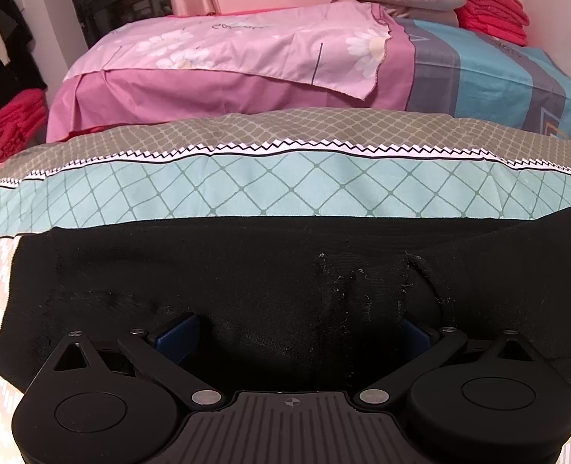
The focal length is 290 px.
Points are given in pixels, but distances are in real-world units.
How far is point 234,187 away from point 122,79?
65.3 cm

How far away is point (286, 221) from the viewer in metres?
0.173

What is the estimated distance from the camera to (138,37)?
634mm

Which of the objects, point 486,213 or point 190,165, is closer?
point 486,213

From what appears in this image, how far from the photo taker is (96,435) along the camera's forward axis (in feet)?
0.119

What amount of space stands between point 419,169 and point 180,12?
131.2 cm

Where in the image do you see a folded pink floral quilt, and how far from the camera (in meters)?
[240,54], 0.543 meters

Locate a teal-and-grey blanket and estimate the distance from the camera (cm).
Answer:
[489,77], 47.9 cm

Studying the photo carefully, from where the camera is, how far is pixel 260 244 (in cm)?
14.2

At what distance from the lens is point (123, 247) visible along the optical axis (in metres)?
0.151

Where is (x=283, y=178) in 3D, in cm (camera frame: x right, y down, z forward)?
(-0.2, -3.9, 20.2)

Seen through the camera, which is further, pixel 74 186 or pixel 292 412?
pixel 74 186

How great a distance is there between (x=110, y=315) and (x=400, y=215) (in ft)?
0.624

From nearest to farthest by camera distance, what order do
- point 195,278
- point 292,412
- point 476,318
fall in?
point 292,412, point 476,318, point 195,278

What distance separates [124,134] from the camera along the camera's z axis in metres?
0.266

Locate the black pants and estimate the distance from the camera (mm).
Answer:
(202,276), 137 mm

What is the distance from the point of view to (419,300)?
11.5 cm

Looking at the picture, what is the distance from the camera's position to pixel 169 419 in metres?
0.048

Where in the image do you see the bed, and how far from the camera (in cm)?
(240, 185), 20.1 cm

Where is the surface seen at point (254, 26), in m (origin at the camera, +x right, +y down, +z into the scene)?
(-0.088, -0.570, 0.631)

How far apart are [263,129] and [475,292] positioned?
0.670 ft
